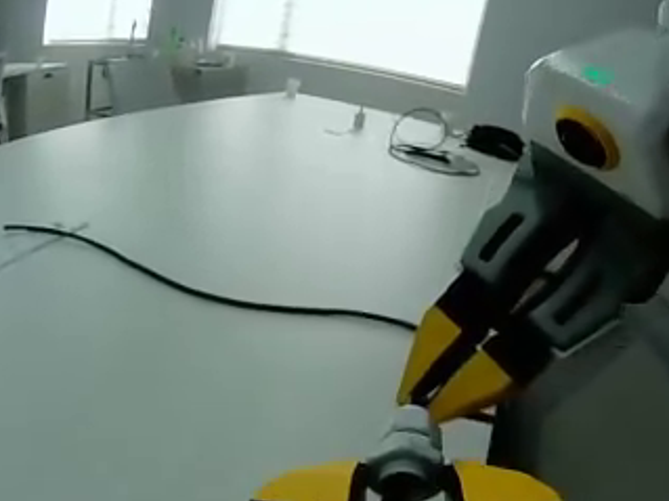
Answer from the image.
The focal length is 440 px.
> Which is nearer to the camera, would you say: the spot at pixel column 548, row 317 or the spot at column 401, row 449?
The spot at column 401, row 449.
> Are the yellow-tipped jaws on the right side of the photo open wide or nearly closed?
Nearly closed
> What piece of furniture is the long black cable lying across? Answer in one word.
Table
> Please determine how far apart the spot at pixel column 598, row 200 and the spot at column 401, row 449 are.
132 mm.
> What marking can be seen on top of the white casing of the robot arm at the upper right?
There is a small green mark on the white casing.
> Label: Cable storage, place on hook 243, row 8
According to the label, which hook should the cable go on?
The cable should go on hook 243.
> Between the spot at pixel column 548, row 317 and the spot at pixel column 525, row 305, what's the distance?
18 mm.
